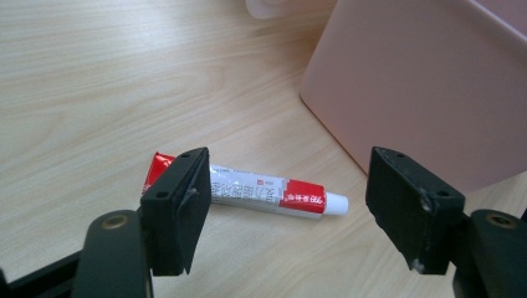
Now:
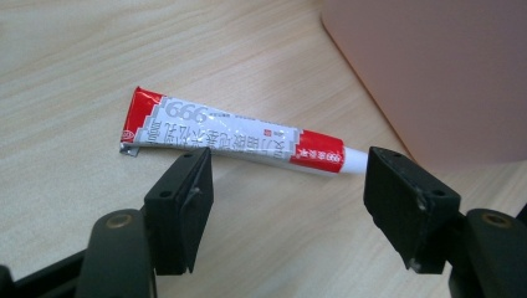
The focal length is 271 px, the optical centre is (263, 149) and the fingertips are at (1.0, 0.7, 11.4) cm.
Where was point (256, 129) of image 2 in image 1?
[251, 179]
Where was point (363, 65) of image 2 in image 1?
[336, 127]
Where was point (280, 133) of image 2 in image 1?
[270, 182]
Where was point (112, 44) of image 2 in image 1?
[138, 122]
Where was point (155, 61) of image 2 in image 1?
[171, 133]
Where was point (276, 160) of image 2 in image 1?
[268, 205]
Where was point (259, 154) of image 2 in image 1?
[253, 199]
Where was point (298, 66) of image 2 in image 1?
[284, 131]
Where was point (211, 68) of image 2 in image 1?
[214, 137]
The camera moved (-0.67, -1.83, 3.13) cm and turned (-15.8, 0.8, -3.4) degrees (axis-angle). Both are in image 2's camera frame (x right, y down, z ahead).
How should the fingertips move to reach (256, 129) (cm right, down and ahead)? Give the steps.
Match in image 1: (251, 179)
Lens distortion: small
With the camera's turn undone = (251, 179) rotated by (15.8, -0.8, 3.4) degrees = (248, 103)
Parallax in y = 103 - 129 = -26 px
Pixels from centre = 103 - 149 = -46 px
Depth = (focal length * move down - pixels from centre * move ahead) / parallax = (271 * (-1.83) - (-46) * 3.13) / (-26) = (-495.93 - (-143.98)) / (-26) = -351.95 / (-26) = 13.5 cm
Right of the camera = (x - centre x) * depth / focal length = (256 - 263) * 13.5 / 271 = -0.3 cm
Down from the camera = (y - centre y) * depth / focal length = (129 - 149) * 13.5 / 271 = -1.0 cm
Offset = (right, down, depth) - fingertips = (-0.3, -1.0, 13.5) - (1.0, 0.7, 11.4) = (-1.3, -1.7, 2.1) cm
Between the fingers? no
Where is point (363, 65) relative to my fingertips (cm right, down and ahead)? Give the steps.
Match in image 1: (336, 127)
Lens distortion: small
With the camera's turn undone = (336, 127) rotated by (15.8, -0.8, 3.4) degrees = (340, 53)
Parallax in x = 340 - 363 = -23 px
Pixels from centre = 340 - 263 = 77 px
Depth = (focal length * move right - pixels from centre * move ahead) / parallax = (271 * (-0.67) - 77 * 3.13) / (-23) = (-181.57 - 241.01) / (-23) = -422.58 / (-23) = 18.4 cm
Right of the camera = (x - centre x) * depth / focal length = (363 - 263) * 18.4 / 271 = 6.8 cm
Down from the camera = (y - centre y) * depth / focal length = (65 - 149) * 18.4 / 271 = -5.7 cm
Offset = (right, down, depth) - fingertips = (6.8, -5.7, 18.4) - (1.0, 0.7, 11.4) = (5.8, -6.4, 7.0) cm
Between the fingers? no
